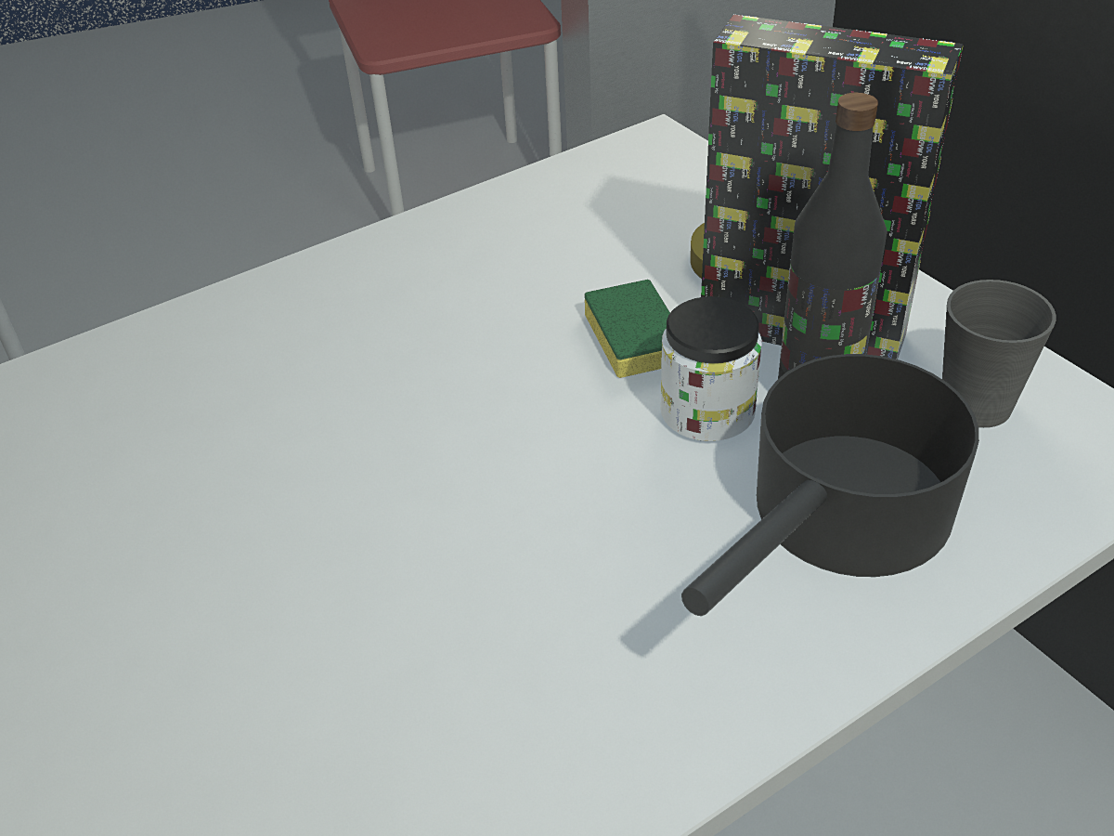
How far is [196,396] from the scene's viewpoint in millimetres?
1144

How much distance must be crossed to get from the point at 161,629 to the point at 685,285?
2.070 ft

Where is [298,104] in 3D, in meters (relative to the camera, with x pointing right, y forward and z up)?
(-0.721, 3.259, 0.874)

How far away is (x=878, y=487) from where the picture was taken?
100.7 centimetres

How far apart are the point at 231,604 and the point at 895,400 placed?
1.921 ft

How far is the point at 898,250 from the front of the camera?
3.413ft

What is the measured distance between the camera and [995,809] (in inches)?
63.35

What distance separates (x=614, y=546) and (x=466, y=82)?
2.59 meters

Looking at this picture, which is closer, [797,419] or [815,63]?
[815,63]

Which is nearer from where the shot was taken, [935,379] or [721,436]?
[935,379]

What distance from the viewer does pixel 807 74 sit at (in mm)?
970

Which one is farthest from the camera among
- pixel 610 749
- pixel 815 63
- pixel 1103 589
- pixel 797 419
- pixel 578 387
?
pixel 1103 589

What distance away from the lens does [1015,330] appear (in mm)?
1056

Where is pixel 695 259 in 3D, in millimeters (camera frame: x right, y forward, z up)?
(148, 1248, 169)

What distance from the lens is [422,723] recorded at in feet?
2.81

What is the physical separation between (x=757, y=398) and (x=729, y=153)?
229mm

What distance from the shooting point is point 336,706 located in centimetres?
87.0
